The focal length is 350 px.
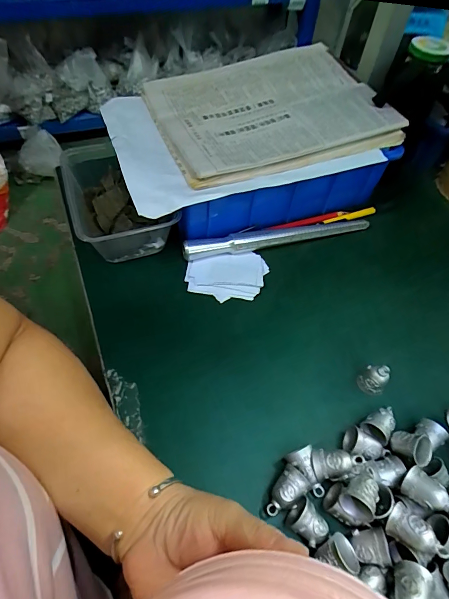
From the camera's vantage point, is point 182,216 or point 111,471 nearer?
point 111,471

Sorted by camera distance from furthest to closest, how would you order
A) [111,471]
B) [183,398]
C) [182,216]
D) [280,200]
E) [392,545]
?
[280,200] → [182,216] → [183,398] → [392,545] → [111,471]

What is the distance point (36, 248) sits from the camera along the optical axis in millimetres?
1487

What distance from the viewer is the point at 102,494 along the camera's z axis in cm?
22.5

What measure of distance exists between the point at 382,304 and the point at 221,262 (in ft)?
0.625

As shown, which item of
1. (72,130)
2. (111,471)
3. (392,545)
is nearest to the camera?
(111,471)

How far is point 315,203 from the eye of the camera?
0.449 meters

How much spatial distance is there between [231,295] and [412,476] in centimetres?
23.2

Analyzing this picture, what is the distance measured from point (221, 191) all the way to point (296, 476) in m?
0.274

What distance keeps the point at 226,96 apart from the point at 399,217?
0.275m

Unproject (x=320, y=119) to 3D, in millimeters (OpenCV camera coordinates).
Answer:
(113, -213, 415)

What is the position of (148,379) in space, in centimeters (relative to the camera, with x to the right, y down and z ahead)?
(-7.4, 7.8, 34.4)

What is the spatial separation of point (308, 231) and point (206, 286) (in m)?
0.148

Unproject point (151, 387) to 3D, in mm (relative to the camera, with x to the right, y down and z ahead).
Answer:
(-70, 85, 339)

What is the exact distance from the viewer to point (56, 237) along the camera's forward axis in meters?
1.494

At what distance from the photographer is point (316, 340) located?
368mm

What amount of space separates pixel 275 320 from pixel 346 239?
0.529 ft

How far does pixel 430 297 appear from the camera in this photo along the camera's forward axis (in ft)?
1.345

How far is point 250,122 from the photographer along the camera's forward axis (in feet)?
1.383

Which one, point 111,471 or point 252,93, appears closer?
point 111,471

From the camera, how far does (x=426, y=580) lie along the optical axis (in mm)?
237

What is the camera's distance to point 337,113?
0.418m
